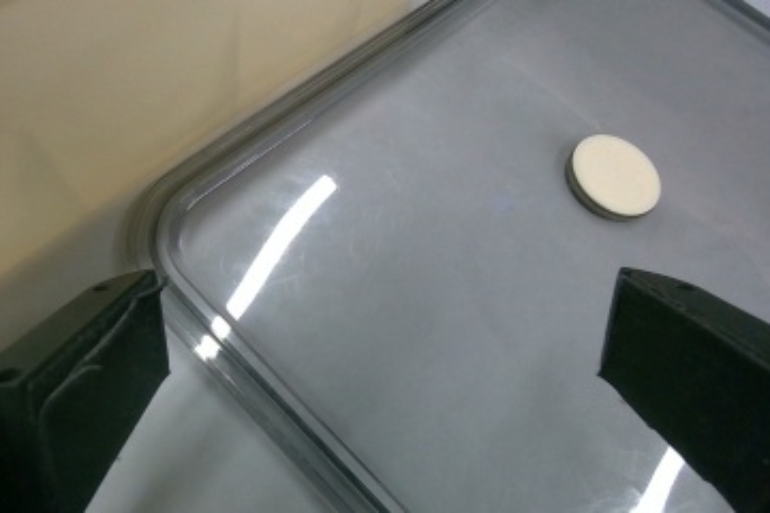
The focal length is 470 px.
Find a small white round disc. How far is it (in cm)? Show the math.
Pixel: (612, 176)
Edges: (579, 143), (647, 211)
Span in pixels = √((647 - 579)² + (211 - 143)²) = 96 px
Physical span ≈ 3.5 cm
Distance = focal length · physical span / span in pixels = 470 · 3.5 / 96 = 17.1 cm
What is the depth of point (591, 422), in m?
0.14
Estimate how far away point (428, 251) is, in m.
0.15
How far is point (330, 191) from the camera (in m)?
0.16
